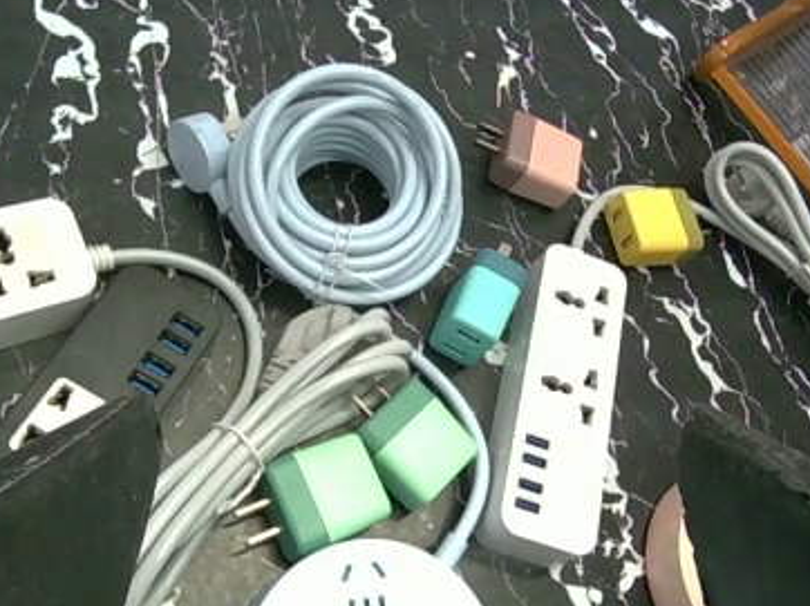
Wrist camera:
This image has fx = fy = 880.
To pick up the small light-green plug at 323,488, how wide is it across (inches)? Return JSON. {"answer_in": 1.9}
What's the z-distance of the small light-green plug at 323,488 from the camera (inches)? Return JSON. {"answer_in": 14.4}
